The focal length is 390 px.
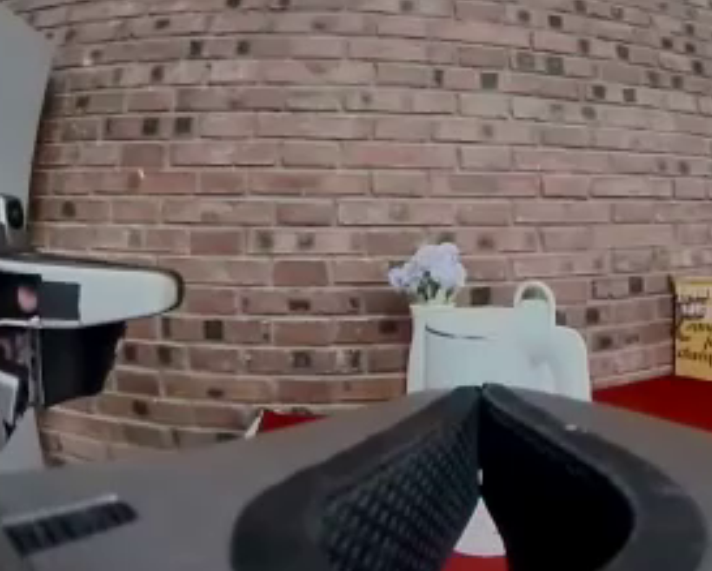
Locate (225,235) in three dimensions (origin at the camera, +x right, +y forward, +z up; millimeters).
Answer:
(-265, 817, 93)

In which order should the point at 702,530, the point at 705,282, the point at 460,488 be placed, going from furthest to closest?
the point at 705,282 > the point at 460,488 > the point at 702,530

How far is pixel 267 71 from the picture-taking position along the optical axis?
0.776 meters

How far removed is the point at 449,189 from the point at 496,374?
0.488 metres

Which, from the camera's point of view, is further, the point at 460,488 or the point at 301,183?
the point at 301,183

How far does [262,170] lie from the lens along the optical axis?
0.797 m

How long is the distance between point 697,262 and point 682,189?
193 millimetres

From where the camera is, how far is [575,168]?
0.736 metres

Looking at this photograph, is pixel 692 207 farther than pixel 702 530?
Yes

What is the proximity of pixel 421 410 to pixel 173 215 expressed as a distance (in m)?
0.839

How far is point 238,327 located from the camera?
2.729ft

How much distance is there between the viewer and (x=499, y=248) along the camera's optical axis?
0.770 metres

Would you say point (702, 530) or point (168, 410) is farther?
point (168, 410)

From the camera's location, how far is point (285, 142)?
0.786 metres

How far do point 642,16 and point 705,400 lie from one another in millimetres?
964

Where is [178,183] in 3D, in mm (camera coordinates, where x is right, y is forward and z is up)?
(-375, 816, 196)

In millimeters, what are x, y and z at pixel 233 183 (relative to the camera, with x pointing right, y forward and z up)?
(-255, 805, 197)

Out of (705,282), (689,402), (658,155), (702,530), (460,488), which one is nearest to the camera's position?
(702,530)

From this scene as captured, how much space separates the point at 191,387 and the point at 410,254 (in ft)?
1.749

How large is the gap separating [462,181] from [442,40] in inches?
12.75

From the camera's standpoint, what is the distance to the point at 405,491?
0.078 metres

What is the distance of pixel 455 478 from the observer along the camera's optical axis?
0.096 metres

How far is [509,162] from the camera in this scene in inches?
29.49
